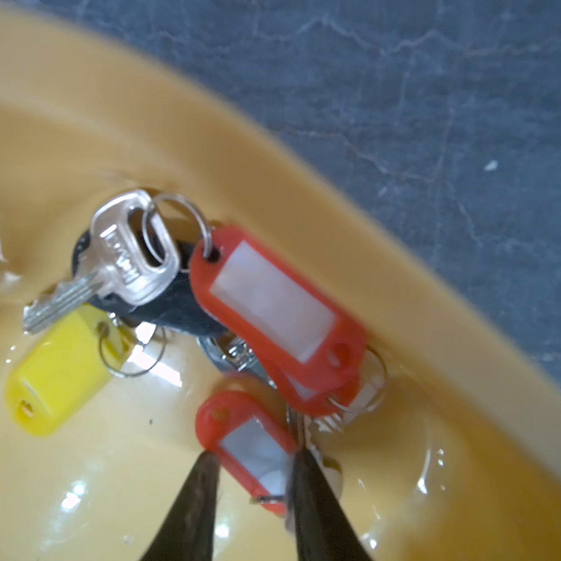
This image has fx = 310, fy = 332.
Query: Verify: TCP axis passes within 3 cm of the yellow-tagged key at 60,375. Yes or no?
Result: no
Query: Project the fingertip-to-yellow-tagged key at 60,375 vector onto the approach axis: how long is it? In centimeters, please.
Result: 0.6 cm
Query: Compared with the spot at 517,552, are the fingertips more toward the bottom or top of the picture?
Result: top
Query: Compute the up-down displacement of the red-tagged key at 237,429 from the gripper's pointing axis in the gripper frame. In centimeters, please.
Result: up 0.9 cm
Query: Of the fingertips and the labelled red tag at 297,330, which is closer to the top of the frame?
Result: the labelled red tag at 297,330
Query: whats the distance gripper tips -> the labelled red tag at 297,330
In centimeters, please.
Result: 4.4 cm
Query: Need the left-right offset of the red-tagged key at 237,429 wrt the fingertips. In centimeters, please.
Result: left 0.6 cm
